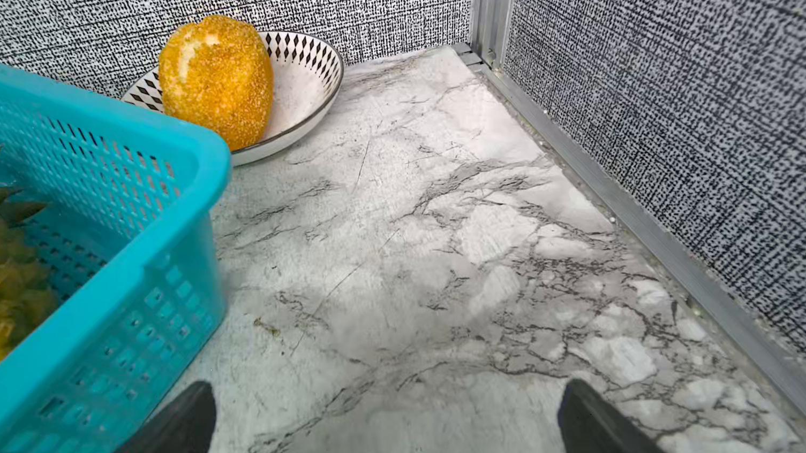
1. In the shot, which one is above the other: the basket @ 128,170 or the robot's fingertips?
the basket @ 128,170
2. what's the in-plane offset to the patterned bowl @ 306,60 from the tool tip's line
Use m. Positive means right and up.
(-0.089, 0.041)
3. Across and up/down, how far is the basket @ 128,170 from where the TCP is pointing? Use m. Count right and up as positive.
(-0.143, 0.014)
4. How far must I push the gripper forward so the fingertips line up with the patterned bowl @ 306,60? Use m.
0.335
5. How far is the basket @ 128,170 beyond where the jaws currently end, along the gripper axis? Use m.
0.118
